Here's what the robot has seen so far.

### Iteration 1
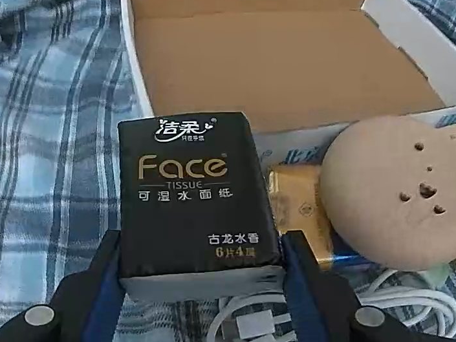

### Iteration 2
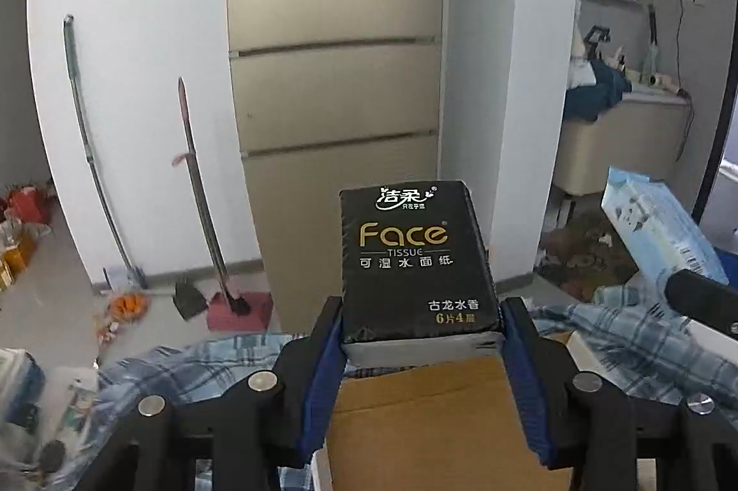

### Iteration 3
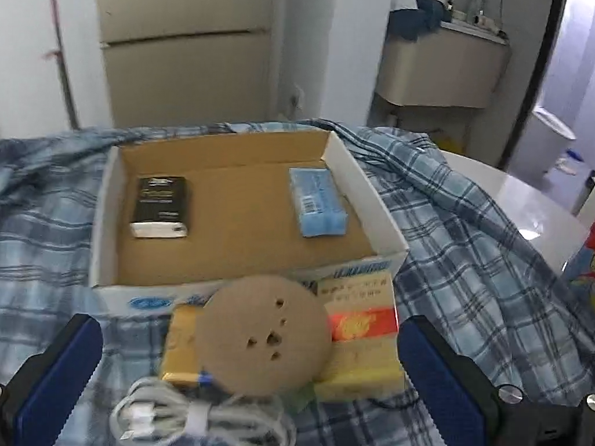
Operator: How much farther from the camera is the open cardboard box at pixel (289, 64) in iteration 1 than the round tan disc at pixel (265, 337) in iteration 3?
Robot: 3.7 in
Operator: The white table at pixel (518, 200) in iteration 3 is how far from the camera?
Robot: 16.1 in
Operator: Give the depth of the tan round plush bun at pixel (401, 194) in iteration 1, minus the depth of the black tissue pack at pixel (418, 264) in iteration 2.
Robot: 1.5 in
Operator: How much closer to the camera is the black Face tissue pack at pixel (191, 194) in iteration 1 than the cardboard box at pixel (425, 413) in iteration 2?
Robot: 7.1 in
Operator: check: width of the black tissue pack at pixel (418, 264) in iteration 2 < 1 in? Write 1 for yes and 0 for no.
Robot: 0
